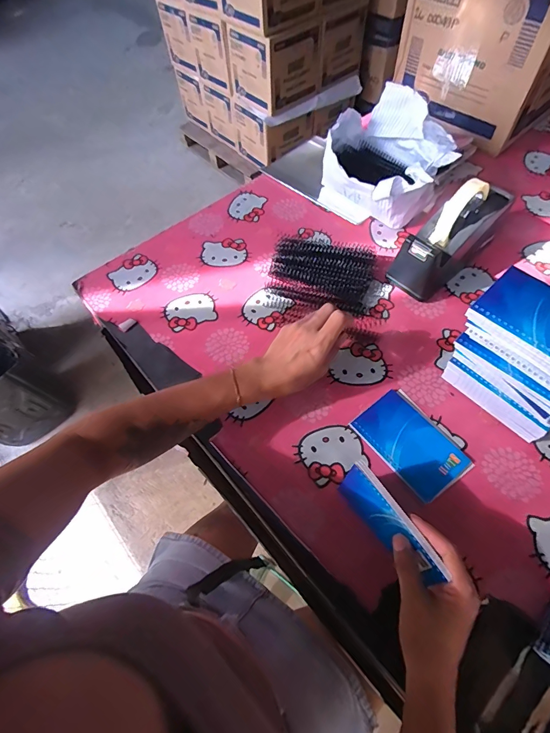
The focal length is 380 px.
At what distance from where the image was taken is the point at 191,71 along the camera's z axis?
227.7cm

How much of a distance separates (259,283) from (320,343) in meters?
0.229

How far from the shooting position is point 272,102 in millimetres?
1873

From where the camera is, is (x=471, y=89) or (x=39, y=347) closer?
(x=471, y=89)

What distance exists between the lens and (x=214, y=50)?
197.7cm

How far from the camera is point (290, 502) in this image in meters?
0.457

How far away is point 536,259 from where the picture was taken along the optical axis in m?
0.646

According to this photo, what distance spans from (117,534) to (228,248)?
1113mm

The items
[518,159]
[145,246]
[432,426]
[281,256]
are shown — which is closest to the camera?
[432,426]

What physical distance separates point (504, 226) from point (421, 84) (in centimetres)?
39.2

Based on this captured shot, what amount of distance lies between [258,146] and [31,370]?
5.449 ft

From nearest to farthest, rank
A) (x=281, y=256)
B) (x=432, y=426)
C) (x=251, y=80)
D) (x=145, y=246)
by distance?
(x=432, y=426)
(x=281, y=256)
(x=145, y=246)
(x=251, y=80)

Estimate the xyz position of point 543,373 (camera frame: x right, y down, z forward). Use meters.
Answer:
(0.271, 0.007, 0.383)

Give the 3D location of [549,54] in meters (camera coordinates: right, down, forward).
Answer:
(0.472, -0.538, 0.654)

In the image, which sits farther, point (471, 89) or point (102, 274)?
point (471, 89)

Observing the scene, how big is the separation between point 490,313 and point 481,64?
65.1 cm

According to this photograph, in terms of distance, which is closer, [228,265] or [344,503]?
[344,503]

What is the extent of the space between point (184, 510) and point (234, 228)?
1027mm

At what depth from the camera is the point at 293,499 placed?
45.8cm

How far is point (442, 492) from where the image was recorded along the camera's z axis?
0.455m

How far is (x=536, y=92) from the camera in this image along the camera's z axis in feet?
2.407

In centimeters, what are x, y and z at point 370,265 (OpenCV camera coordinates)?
(15.2, -16.0, 60.6)

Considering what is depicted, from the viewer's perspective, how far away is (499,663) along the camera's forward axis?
1.240ft
